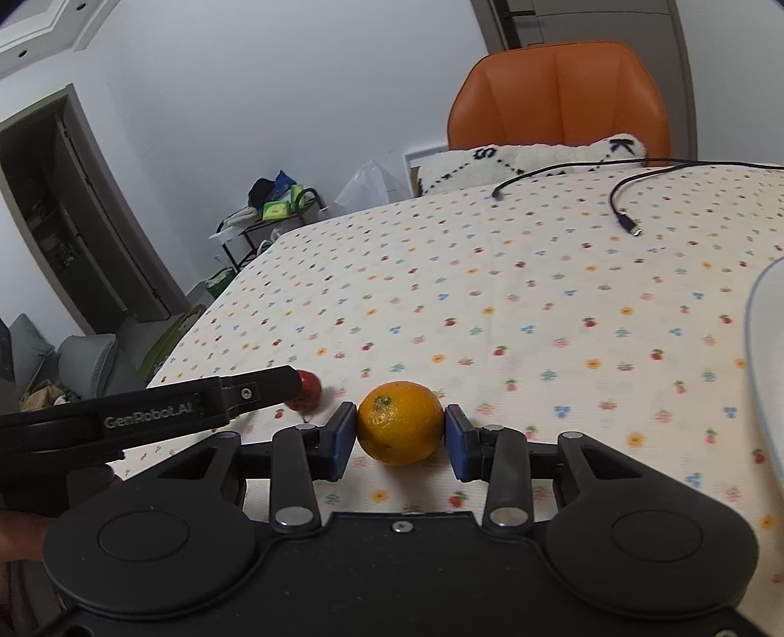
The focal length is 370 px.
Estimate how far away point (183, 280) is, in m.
2.395
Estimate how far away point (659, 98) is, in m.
0.428
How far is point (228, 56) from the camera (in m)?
1.327
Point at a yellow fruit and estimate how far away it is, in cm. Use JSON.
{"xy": [401, 416], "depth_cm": 12.6}
